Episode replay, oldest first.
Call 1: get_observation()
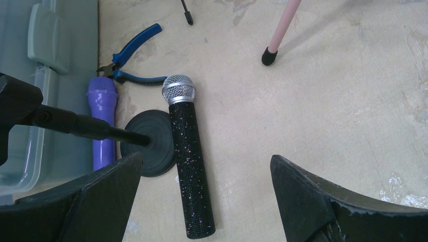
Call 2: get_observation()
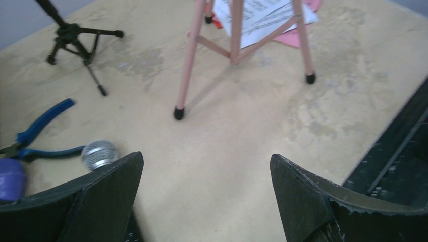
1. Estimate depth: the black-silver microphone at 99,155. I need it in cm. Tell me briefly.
The black-silver microphone at 99,155 sits about 32.7 centimeters away.
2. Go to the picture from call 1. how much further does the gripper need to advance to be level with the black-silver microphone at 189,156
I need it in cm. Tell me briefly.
It's 8.4 centimeters.
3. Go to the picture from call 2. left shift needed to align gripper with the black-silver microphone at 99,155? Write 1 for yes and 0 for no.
1
